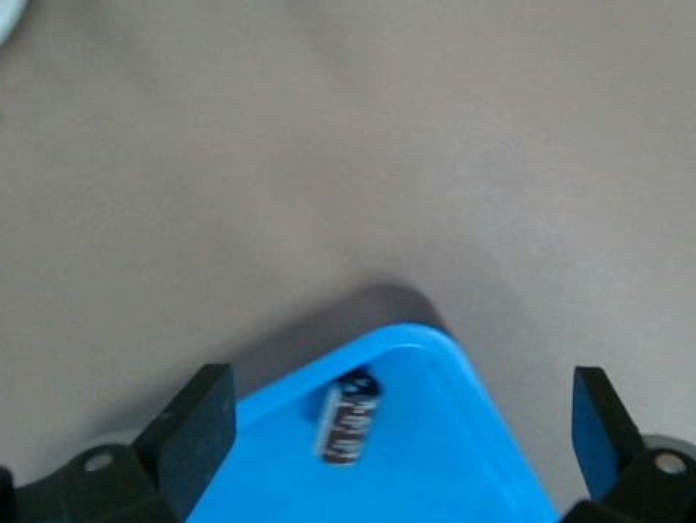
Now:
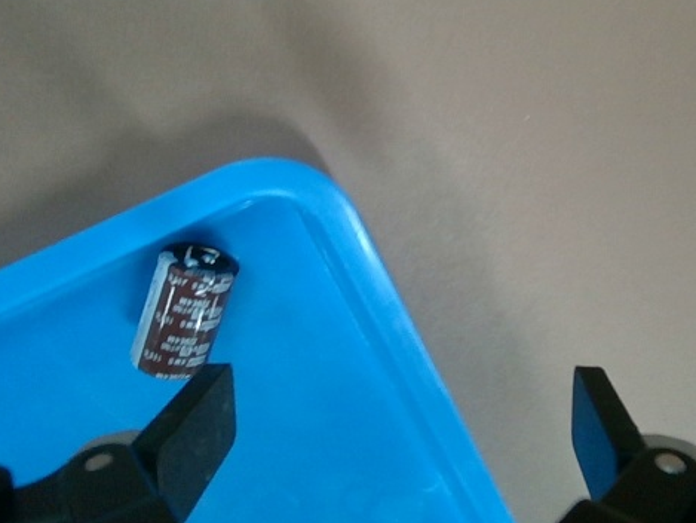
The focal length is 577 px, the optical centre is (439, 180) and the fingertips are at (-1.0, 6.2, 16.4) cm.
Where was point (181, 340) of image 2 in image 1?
[347, 442]
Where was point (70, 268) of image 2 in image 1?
[279, 402]
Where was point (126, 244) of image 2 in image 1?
[310, 383]
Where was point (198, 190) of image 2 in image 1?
[357, 346]
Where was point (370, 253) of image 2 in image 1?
[471, 376]
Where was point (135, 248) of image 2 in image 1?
[316, 385]
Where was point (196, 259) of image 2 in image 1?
[354, 385]
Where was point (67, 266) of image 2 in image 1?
[277, 402]
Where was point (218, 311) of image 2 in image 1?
[369, 421]
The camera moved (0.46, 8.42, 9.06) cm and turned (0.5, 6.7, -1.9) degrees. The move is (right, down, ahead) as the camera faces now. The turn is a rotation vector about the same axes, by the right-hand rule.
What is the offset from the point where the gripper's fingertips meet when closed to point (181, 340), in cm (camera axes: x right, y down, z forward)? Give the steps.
In image 1: (347, 442)
Lens distortion: small
Without the rotation = (347, 442) rotated by (-0.5, -6.7, 1.9) degrees = (267, 451)
Shift in y = 451 - 340 = 111 px
Pixels from centre = 451 - 180 = 271 px
Depth = (focal length · move down - pixels from centre · move ahead) / shift = (577 · 8.42 - 271 · 9.06) / 111 = (4858.34 - 2455.26) / 111 = 2403.08 / 111 = 21.6 cm
Right of the camera = (x - centre x) · depth / focal length = (181 - 439) · 21.6 / 577 = -9.7 cm
Down from the camera = (y - centre y) · depth / focal length = (340 - 180) · 21.6 / 577 = 6.0 cm
Offset = (right, down, depth) - fingertips = (-9.7, 6.0, 21.6) - (-1.0, 6.2, 16.4) = (-8.7, -0.2, 5.2) cm
If I closed now, would that point be between the fingertips? no
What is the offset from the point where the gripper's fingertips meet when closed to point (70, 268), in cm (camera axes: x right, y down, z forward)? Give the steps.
In image 1: (279, 402)
Lens distortion: small
Without the rotation = (279, 402) rotated by (-0.5, -6.7, 1.9) degrees = (195, 410)
Shift in y = 410 - 268 = 142 px
Pixels from centre = 410 - 180 = 230 px
Depth = (focal length · move down - pixels from centre · move ahead) / shift = (577 · 8.42 - 230 · 9.06) / 142 = (4858.34 - 2083.8) / 142 = 2774.54 / 142 = 19.5 cm
Right of the camera ≈ -12.6 cm
Down from the camera ≈ 3.0 cm
Offset = (right, down, depth) - fingertips = (-12.6, 3.0, 19.5) - (-1.0, 6.2, 16.4) = (-11.6, -3.2, 3.1) cm
If I closed now, would that point be between the fingertips? no
